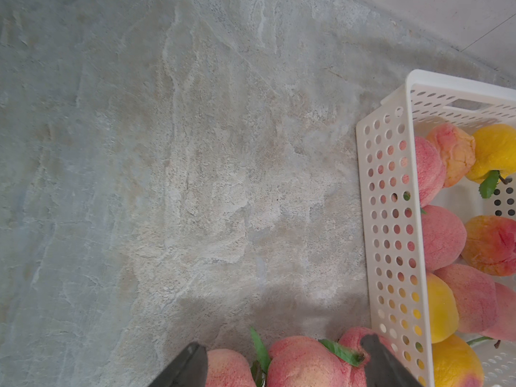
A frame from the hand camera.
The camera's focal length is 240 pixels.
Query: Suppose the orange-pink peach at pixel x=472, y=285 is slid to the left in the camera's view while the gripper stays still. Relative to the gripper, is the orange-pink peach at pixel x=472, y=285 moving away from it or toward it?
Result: toward it
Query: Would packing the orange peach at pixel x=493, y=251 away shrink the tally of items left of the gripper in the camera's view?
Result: no
